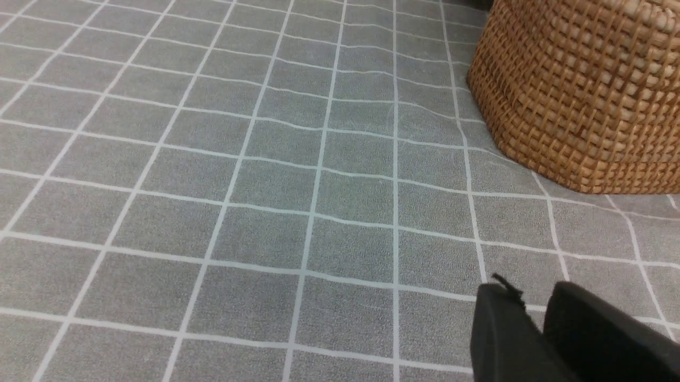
Q1. The surface at [329, 136] nearer to the lens than the surface at [320, 323]?
A1. nope

Q2. The surface at [125, 43] is how far from the camera?
A2. Roughly 33.4 cm from the viewpoint.

Q3. the surface at [289, 44] vs the surface at [576, 337], which is further away
A3. I'd go with the surface at [289, 44].

Q4. Could you work out the distance between the surface at [460, 60] and the surface at [125, 43]?
A4. The distance is about 25.7 cm.

Q5. how far is it the surface at [550, 57] to the surface at [576, 337]
A5. About 22.0 cm apart.

